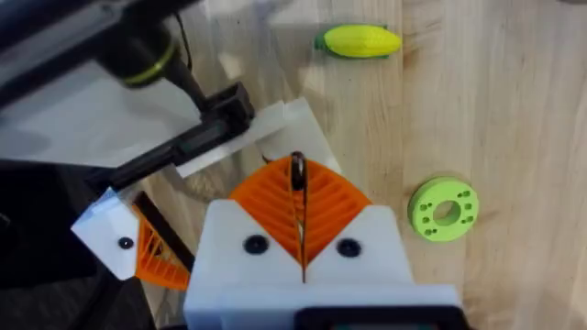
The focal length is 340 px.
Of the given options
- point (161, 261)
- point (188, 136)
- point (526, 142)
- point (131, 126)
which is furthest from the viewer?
point (526, 142)

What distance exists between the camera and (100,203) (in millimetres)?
218

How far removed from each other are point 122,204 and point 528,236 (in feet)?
1.718

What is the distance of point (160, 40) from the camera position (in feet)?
0.276

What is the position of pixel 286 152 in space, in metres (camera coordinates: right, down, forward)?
(-0.007, -0.005, 0.211)

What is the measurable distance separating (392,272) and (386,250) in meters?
0.013

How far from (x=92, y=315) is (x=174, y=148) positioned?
0.729 ft

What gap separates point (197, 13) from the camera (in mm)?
342

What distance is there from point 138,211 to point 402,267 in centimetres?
18.0

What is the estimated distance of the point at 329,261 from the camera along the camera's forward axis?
0.129 metres

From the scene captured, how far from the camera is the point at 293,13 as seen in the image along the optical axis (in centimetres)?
35.1

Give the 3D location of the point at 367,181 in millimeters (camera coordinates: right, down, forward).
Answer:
(88, 28, 426)

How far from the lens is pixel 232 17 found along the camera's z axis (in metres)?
0.347

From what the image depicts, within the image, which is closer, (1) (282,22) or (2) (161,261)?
(2) (161,261)

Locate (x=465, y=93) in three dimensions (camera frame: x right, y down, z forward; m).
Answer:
(0.200, -0.079, 0.400)

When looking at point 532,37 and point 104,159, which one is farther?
point 532,37

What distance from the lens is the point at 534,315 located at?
536 mm

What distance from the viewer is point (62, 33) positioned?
73 mm

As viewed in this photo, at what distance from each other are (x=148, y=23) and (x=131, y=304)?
69.50 inches

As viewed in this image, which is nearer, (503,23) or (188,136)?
(188,136)

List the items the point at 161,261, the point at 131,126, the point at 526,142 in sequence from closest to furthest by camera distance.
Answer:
1. the point at 131,126
2. the point at 161,261
3. the point at 526,142

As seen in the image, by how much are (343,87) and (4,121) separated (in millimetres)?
322

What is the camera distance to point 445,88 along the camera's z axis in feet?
1.297
